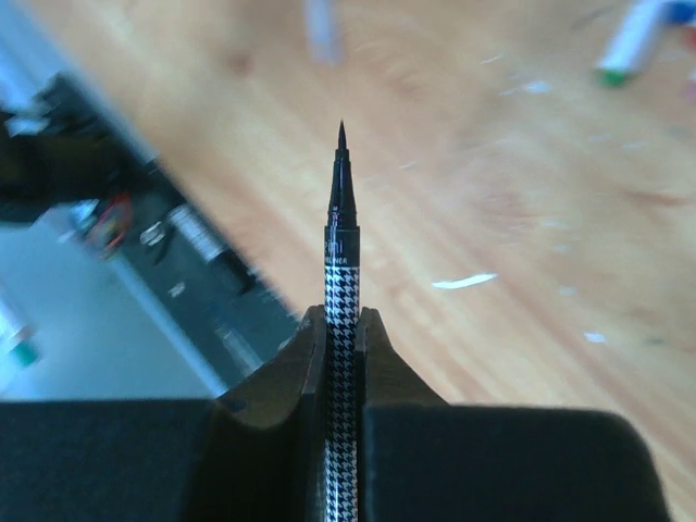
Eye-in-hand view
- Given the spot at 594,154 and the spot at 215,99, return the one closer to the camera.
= spot at 594,154
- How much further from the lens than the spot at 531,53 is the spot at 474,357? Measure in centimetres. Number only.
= 5.2
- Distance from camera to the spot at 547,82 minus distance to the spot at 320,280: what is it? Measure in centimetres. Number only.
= -10.6
